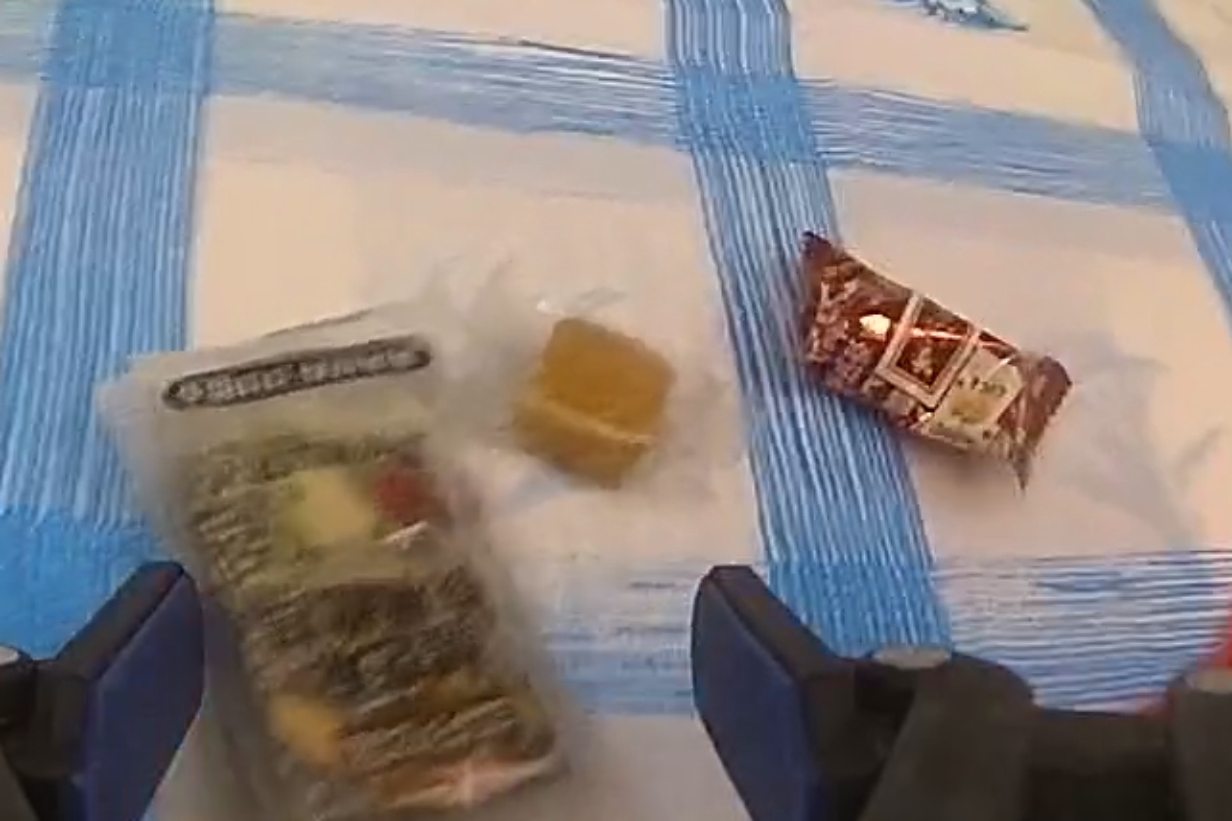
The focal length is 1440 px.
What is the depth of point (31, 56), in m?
0.245
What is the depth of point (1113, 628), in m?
0.212
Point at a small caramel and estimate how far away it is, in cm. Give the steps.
Pixel: (592, 394)
Endpoints: (562, 468), (626, 337)
Size in pixels = sqrt((626 - 562)^2 + (468 - 337)^2) = 146 px
Actual size: about 2.3 cm
Depth = focal length * actual size / size in pixels = 1440 * 2.3 / 146 = 22.7 cm
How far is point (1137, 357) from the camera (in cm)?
25.6
